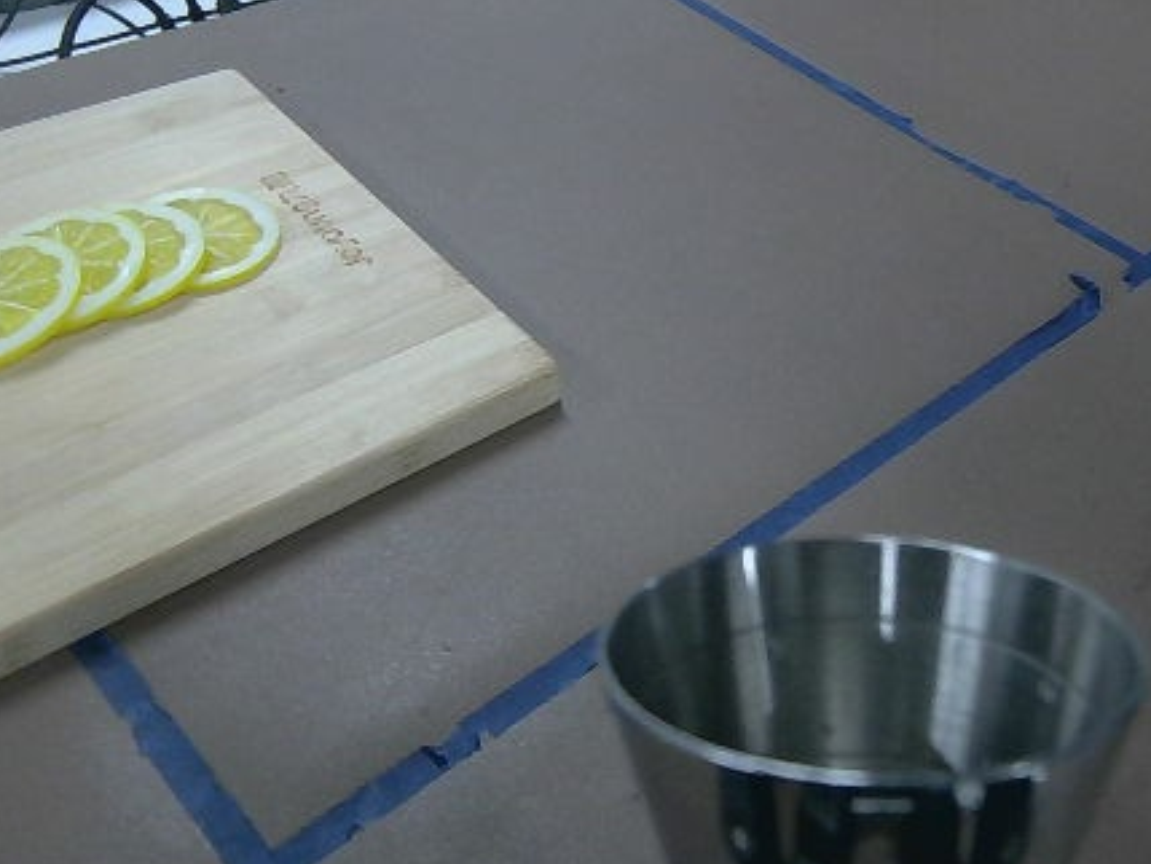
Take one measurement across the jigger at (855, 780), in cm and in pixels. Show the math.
True span ≈ 4.1 cm
Edge pixels: (639, 780), (1104, 780)
Apparent span = 1104 - 639 = 465 px
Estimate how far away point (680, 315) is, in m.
0.466
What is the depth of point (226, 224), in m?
0.448
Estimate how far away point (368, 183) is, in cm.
51.0
